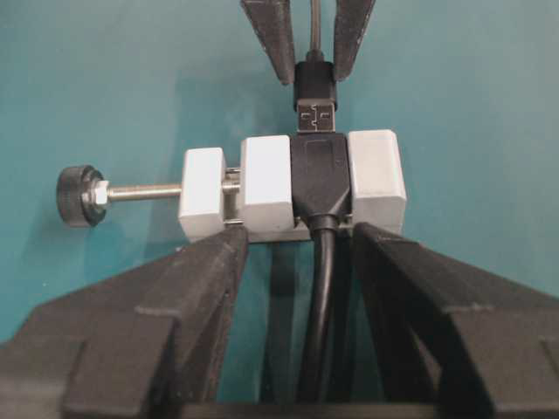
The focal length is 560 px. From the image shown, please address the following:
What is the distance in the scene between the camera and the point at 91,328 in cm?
7.4

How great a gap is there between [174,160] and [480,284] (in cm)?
11.2

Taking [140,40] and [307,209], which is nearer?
[307,209]

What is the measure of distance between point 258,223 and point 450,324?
8.4 centimetres

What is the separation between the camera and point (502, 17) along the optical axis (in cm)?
20.5

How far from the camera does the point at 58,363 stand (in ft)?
0.22

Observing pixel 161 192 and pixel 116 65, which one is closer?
pixel 161 192

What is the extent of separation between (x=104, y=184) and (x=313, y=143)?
0.06m

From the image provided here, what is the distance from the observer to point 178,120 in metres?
0.19

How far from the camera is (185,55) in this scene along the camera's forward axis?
0.680 feet

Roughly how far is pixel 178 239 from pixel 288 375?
0.167 ft

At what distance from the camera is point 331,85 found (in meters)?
0.16

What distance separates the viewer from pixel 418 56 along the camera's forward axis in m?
0.20

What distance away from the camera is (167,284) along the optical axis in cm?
9.3

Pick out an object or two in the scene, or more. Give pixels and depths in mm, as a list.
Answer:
- female connector (319, 174): 143 mm
- white block (267, 183): 137 mm

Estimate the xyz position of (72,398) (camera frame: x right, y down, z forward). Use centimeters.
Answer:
(-2.2, 2.1, 6.1)

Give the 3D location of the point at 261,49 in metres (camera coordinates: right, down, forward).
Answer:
(-0.003, -0.058, 0.206)

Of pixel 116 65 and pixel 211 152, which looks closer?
pixel 211 152
